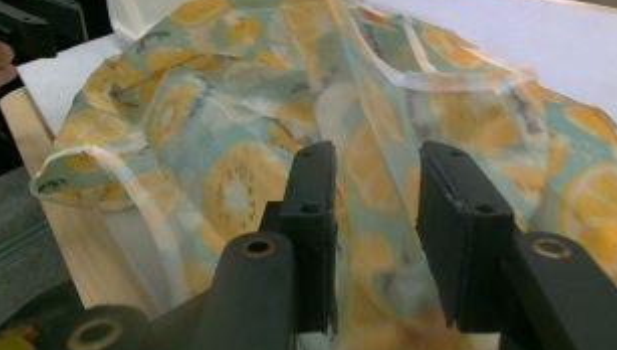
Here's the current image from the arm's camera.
Q1. Depth estimate for pixel 193,45, please. Give it in millimeters.
A1. Around 237 millimeters.

Q2. Say which is more distant from the camera: pixel 475,232 or pixel 119,298.
A2. Pixel 119,298 is deeper.

Q3. Pixel 85,298 to pixel 475,232, how far (millimeters)?
A3. approx 259 millimeters

